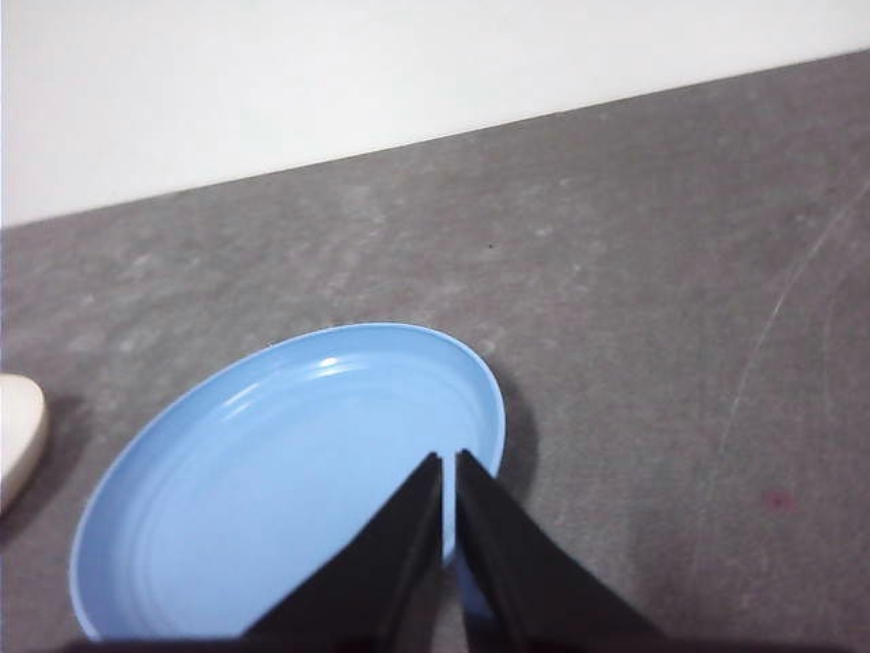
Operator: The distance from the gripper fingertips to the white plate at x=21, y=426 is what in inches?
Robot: Estimated at 14.7in.
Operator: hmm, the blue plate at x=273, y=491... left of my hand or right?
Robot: The blue plate at x=273, y=491? left.
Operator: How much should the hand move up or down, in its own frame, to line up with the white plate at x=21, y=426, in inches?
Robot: It's 4.9in down.
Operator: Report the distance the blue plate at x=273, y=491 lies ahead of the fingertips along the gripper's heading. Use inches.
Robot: I'd say 5.7in.
